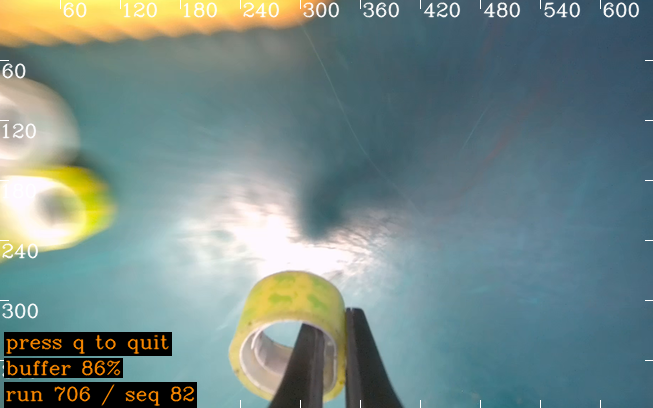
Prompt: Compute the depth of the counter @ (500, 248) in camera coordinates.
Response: Depth: 14.2 cm.

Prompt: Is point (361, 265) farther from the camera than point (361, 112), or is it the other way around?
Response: Farther: point (361, 265)

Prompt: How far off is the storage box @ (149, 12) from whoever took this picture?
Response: Approximately 10.5 cm.

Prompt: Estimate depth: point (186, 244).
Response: It's 13.8 cm away.

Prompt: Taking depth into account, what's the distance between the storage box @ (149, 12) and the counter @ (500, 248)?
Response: Roughly 21.5 cm in a straight line.

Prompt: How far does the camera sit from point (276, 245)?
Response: Looks like 14.0 cm.

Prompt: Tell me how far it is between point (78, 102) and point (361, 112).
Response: 14.3 cm or so.

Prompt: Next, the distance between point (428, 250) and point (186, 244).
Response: roughly 14.2 cm

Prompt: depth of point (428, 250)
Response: 14.2 cm from the camera.

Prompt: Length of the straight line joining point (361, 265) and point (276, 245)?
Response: Straight line: 5.2 cm.

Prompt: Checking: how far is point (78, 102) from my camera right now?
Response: It's roughly 11.6 cm from the lens.

